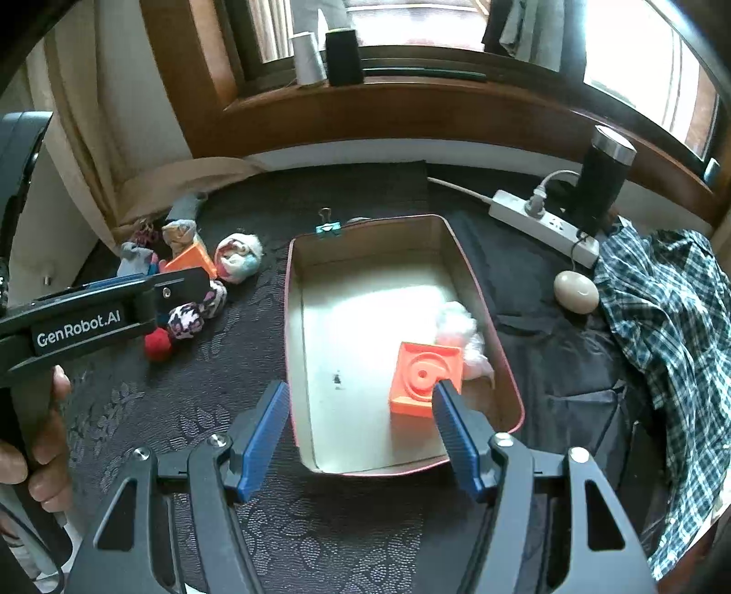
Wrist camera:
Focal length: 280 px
Distance from camera: which is greater, the red tin @ (292, 347) or the orange cube @ (422, 379)? Answer in a sentence.

The red tin is more distant.

So how far is the orange cube @ (422, 379) from the power strip @ (544, 229) in cm? Tell me briefly.

roughly 30.3 centimeters

Work out which of the pale sock ball @ (458, 329) and the power strip @ (544, 229) is closer to the camera. Answer in a sentence.

The closer one is the pale sock ball.

